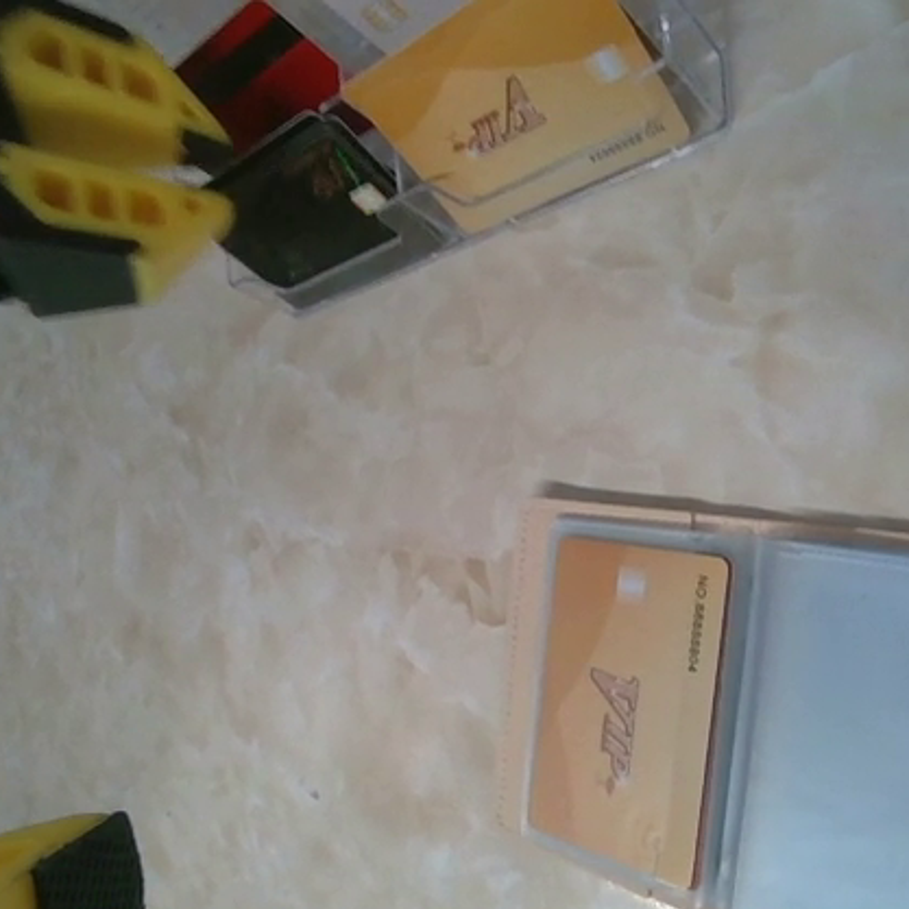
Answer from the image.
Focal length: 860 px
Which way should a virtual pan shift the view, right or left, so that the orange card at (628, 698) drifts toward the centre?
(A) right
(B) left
A
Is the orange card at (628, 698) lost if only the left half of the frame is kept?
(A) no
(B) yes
B
